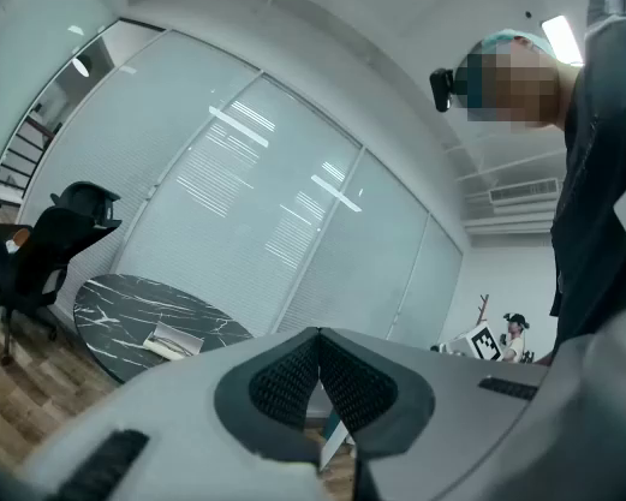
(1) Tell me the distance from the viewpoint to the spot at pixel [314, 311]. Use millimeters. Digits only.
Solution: 1297
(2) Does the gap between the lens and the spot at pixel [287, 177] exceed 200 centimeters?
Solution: nope
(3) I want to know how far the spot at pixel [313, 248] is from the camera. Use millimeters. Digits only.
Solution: 1292
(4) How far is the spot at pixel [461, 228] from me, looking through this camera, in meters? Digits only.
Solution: 2.216
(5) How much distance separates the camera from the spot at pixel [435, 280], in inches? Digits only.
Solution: 75.4
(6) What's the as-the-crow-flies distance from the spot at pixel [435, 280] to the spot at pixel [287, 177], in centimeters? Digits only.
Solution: 199.4
